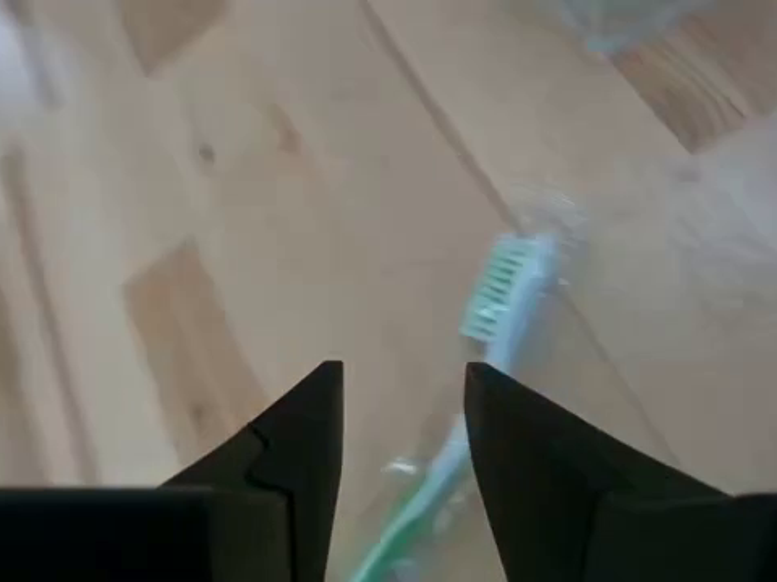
Need to align with the toothbrush @ (518,275): what's my horizontal and vertical correction? Tell me briefly. Answer: It needs 0.033 m to the right and 0.012 m up.
How far past the fingertips, in the pointing direction, is the toothbrush @ (518,275)? Tell me briefly. Answer: Looks like 0.035 m.
